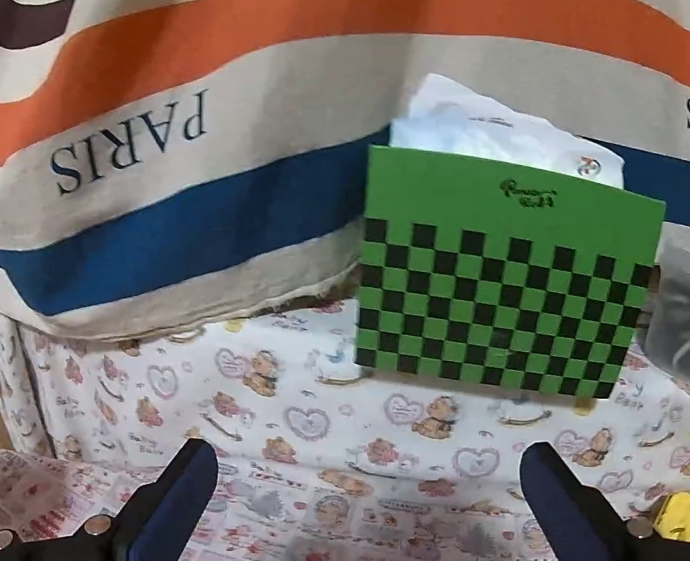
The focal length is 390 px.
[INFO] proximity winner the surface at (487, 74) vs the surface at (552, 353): The surface at (552, 353).
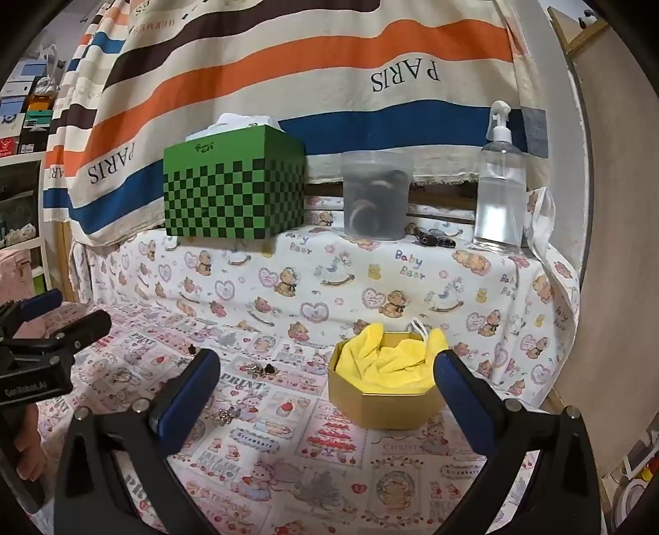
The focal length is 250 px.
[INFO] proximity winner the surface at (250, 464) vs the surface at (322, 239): The surface at (250, 464).
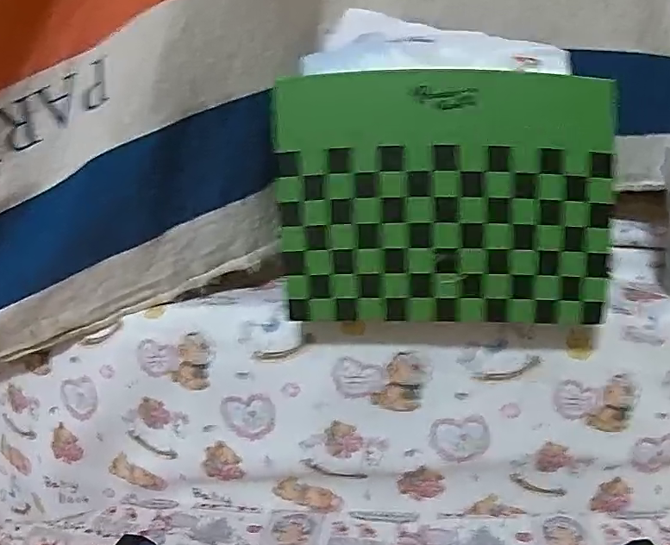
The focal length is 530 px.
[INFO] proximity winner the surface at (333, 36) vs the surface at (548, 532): The surface at (548, 532).
